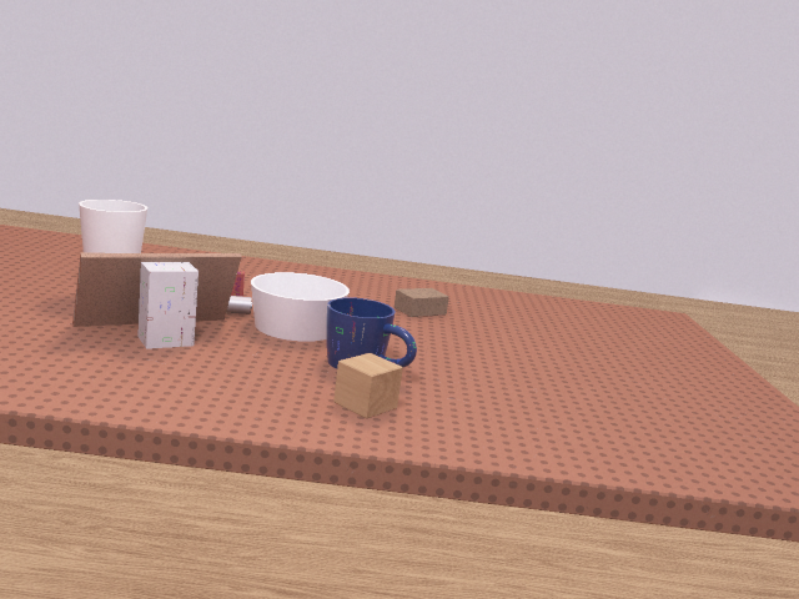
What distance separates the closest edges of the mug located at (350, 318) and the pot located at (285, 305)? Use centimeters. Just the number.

3.0

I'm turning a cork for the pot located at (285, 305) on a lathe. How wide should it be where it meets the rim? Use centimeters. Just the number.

10.9

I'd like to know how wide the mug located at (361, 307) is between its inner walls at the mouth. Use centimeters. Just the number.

6.7

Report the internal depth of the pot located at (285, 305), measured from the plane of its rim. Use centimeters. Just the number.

4.8

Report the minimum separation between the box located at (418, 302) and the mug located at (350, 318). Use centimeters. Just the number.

17.2

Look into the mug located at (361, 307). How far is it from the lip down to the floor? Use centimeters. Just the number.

5.9

